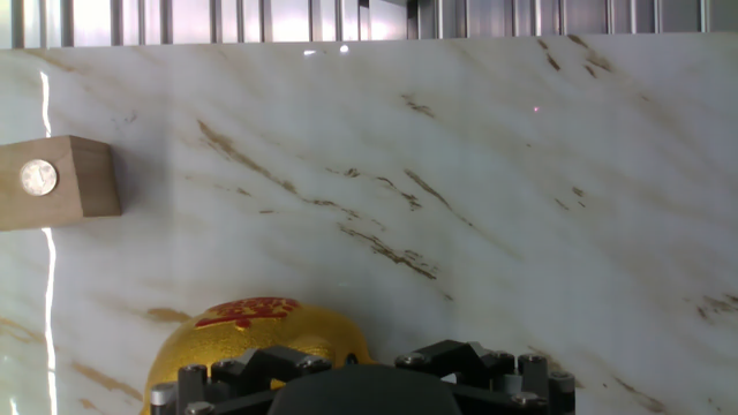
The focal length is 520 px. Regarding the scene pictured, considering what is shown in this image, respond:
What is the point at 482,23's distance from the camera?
431 mm

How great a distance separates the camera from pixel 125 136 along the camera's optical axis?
16.62 inches

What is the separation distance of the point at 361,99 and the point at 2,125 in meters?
0.289

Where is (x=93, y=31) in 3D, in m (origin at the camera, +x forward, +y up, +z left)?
(0.424, 0.138, 0.226)

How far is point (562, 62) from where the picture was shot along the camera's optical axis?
1.407 ft

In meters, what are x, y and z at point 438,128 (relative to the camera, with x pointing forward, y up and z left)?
(0.427, 0.061, -0.054)

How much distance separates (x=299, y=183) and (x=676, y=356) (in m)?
0.341

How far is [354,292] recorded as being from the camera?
0.426 meters

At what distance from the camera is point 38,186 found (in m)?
0.360

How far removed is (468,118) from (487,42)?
0.064 m

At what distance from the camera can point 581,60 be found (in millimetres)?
429

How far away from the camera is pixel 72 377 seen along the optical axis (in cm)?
42.1

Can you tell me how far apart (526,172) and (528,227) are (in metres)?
0.046

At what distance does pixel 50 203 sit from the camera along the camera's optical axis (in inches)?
14.23

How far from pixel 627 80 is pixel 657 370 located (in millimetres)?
240

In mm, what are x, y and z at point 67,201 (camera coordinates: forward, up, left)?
(362, 1, 211)

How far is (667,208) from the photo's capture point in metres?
0.430

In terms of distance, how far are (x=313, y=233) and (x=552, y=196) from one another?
0.199 metres
